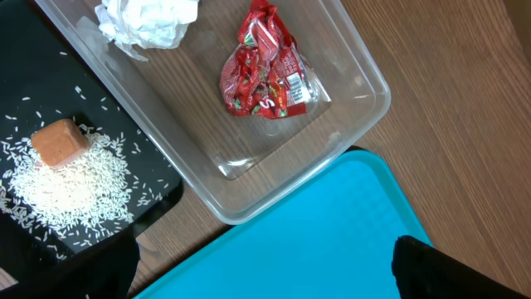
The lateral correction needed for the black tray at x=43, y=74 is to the left.
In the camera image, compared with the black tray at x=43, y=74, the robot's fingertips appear lower.
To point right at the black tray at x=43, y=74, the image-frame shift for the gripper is up.
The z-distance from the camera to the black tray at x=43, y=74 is 27 cm.
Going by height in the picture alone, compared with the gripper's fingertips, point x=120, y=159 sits higher.
